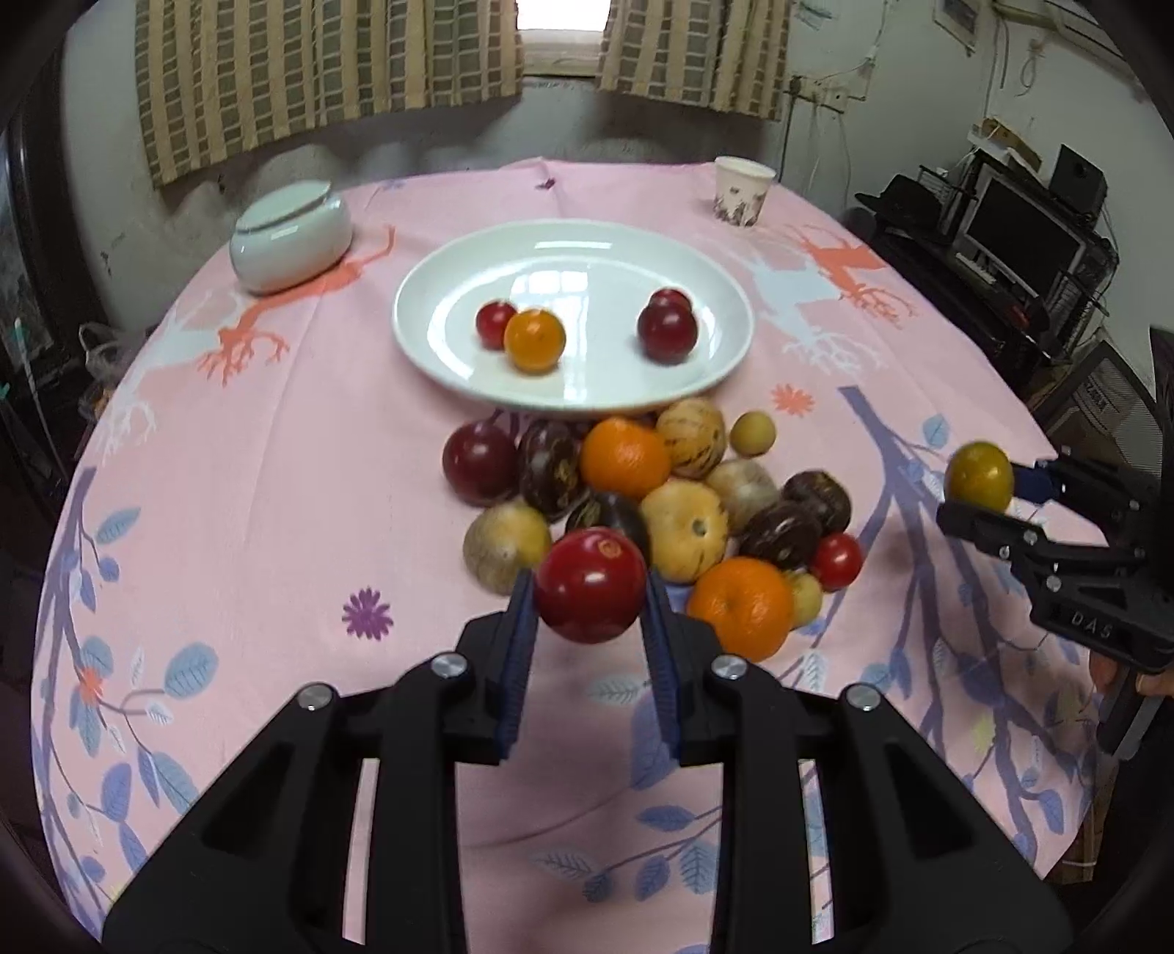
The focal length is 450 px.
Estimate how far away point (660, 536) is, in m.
0.189
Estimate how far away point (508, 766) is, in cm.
15.0
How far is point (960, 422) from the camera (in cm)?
29.4
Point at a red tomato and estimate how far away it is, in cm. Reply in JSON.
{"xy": [588, 584], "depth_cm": 10.3}
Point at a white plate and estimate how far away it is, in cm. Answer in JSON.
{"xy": [593, 273], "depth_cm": 36.2}
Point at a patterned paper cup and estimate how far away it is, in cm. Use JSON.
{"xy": [743, 183], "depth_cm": 41.4}
